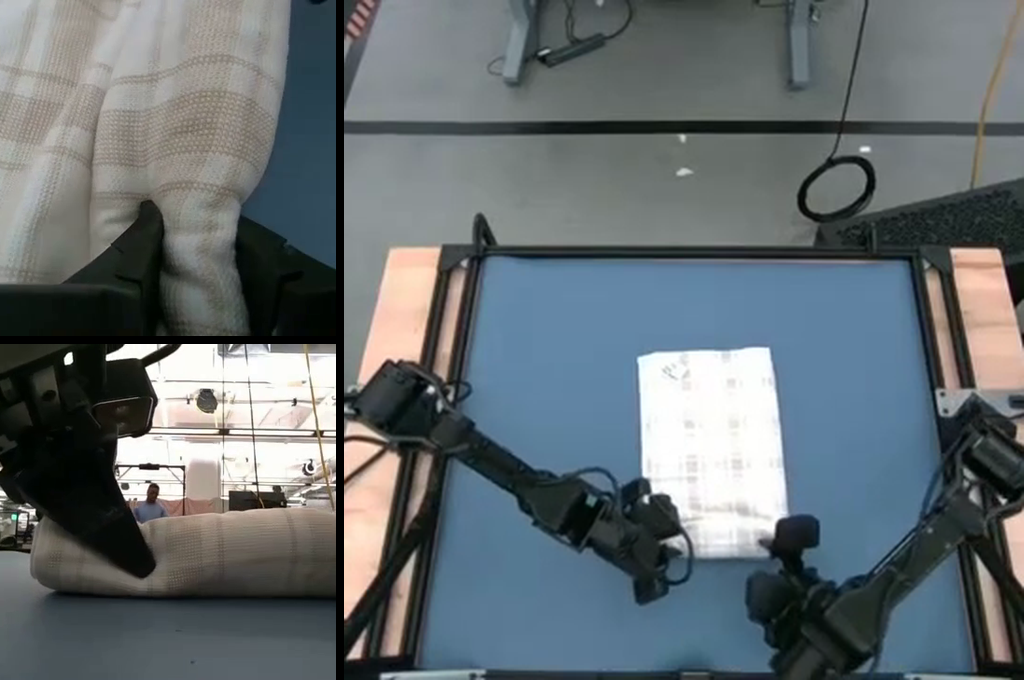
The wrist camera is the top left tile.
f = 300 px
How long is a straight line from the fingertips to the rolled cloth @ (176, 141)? 0.034 m
